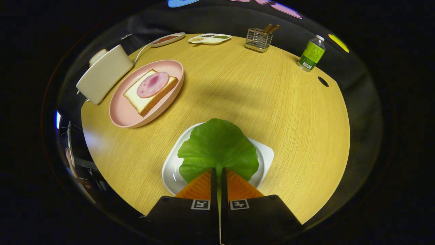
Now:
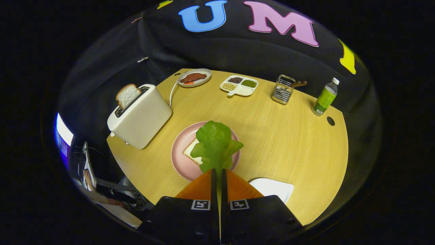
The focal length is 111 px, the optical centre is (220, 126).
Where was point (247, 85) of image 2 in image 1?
[219, 37]
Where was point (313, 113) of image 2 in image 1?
[299, 67]
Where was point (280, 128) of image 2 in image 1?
[250, 69]
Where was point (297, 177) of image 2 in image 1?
[280, 136]
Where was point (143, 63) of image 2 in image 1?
[126, 39]
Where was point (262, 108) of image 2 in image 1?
[229, 52]
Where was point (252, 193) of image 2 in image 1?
on the gripper
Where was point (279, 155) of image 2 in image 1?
[246, 97]
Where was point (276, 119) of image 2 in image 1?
[246, 61]
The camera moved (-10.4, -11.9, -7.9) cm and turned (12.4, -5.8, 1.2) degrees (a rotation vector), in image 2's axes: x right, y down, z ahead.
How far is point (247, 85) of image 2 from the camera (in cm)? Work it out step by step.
Match in image 1: (219, 37)
Lens distortion: too large to triangulate
Depth by eye ≈ 46.7 cm
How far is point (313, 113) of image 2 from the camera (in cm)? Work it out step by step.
Match in image 1: (299, 67)
Lens distortion: too large to triangulate
Depth by eye ≈ 35.7 cm
